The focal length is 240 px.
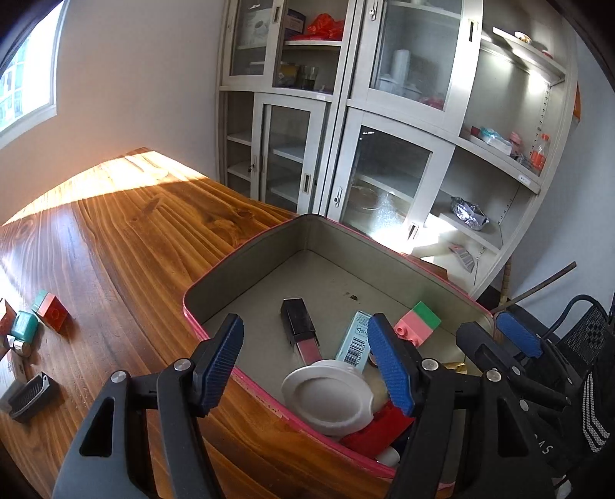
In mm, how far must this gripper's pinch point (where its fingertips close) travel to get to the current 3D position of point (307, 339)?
64

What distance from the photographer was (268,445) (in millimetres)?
134

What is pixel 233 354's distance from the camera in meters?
0.090

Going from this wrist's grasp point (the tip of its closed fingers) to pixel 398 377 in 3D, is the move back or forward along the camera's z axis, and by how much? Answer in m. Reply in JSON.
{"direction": "back", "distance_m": 0.058}

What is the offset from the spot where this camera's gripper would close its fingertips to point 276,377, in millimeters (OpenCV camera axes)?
(-23, 65, 46)

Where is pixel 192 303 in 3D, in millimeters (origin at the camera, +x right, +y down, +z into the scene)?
(-86, 36, 167)

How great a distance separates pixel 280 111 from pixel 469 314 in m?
1.139

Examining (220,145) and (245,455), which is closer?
(245,455)

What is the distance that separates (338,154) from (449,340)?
0.876 meters

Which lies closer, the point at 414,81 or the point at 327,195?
the point at 414,81

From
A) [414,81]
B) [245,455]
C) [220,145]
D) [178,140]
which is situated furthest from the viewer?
[220,145]

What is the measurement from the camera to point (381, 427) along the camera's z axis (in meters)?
0.124

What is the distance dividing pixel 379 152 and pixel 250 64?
0.941 meters

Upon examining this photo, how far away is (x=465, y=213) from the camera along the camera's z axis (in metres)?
0.770

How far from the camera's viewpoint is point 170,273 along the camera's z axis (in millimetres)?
241

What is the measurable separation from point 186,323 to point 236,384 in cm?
7.7

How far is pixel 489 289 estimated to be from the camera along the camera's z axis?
104.3cm

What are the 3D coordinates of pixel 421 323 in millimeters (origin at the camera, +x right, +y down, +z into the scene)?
(110, 63, 196)

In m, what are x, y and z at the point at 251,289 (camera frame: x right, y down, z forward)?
(-0.055, 0.034, 0.240)

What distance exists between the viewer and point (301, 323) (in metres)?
0.195

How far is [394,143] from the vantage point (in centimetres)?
76.7

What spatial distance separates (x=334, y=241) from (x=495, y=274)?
843mm

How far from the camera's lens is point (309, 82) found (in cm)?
94.9

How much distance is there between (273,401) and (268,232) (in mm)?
155

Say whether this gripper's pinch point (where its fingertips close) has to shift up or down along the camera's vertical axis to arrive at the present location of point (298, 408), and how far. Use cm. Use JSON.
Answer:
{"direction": "down", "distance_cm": 6.7}

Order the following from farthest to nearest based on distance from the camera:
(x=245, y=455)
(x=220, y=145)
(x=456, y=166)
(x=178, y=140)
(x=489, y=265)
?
(x=220, y=145) > (x=178, y=140) > (x=456, y=166) > (x=489, y=265) > (x=245, y=455)

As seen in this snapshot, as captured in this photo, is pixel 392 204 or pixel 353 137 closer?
pixel 353 137
